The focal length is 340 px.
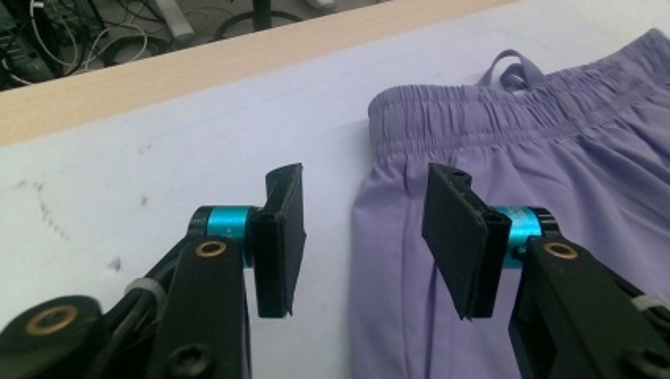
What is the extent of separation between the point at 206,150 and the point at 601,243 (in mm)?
206

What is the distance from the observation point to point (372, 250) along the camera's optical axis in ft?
0.51

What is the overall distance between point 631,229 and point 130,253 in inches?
9.51

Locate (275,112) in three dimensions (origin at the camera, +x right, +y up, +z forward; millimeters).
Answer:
(-35, 45, 202)

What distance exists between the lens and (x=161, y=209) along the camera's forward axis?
0.528 ft

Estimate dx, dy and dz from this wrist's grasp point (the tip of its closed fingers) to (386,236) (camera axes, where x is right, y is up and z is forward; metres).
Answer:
(0.014, -0.015, 0.048)

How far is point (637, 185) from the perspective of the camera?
0.19m

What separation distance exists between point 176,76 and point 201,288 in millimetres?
195

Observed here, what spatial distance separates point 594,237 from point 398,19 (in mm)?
206

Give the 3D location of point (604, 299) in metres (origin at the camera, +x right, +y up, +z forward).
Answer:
(0.046, -0.019, 0.058)

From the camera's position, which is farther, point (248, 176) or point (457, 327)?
point (248, 176)

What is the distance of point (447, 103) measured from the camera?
0.18 metres

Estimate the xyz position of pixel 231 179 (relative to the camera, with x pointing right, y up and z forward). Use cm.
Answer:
(-5.2, 0.5, 17.3)

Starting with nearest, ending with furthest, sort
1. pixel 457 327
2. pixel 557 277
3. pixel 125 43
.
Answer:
pixel 557 277 → pixel 457 327 → pixel 125 43

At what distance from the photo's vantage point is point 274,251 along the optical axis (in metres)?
0.08

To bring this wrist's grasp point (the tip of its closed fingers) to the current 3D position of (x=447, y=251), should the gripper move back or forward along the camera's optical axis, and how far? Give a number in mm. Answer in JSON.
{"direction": "back", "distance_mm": 20}

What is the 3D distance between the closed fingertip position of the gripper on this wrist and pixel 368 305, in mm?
50

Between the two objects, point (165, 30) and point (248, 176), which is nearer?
point (248, 176)

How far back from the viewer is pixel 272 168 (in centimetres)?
17.9

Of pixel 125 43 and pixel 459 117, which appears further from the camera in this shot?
pixel 125 43

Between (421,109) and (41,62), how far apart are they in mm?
1342

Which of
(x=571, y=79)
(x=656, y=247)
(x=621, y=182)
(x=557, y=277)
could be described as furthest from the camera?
(x=571, y=79)

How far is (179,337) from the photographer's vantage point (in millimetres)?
50

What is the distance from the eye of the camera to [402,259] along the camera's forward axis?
0.509ft

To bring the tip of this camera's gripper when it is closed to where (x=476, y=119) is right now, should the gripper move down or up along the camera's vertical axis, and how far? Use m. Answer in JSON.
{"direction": "up", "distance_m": 0.046}

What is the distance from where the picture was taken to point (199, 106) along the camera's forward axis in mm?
201

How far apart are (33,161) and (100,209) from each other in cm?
4.9
